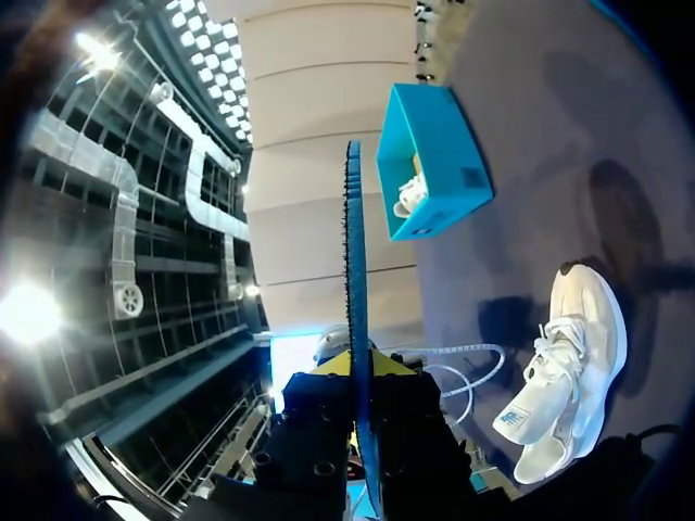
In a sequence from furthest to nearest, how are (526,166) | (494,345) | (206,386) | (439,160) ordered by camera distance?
(206,386), (494,345), (439,160), (526,166)

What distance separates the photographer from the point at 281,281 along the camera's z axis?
76.77 inches

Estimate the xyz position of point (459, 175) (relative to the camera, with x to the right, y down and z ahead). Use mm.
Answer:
(176, -166, 363)

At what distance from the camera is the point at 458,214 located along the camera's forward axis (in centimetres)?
47.5

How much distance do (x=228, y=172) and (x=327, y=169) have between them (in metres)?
5.42

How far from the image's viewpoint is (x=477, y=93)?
1.017 ft

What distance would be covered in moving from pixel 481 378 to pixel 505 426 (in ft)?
1.23

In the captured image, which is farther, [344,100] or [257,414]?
[257,414]

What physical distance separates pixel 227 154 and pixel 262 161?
505.3 cm

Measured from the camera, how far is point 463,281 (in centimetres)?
55.0

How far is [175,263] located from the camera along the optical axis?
3985mm

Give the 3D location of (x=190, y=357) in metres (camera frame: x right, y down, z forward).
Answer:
(-4.327, 2.277, 4.211)

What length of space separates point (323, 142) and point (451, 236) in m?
1.90

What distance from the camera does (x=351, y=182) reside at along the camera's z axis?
93mm

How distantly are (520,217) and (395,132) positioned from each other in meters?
0.44

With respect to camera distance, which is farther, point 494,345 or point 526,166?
point 494,345

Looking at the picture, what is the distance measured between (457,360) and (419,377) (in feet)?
2.10

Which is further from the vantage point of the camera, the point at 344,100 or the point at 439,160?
the point at 344,100

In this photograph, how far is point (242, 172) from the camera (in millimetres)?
5860

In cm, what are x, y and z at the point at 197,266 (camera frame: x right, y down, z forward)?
(-423.8, -1.8, 474.4)

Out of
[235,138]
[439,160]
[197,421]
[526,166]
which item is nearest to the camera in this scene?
[526,166]

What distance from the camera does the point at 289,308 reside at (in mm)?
2009

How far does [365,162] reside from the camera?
75.10 inches
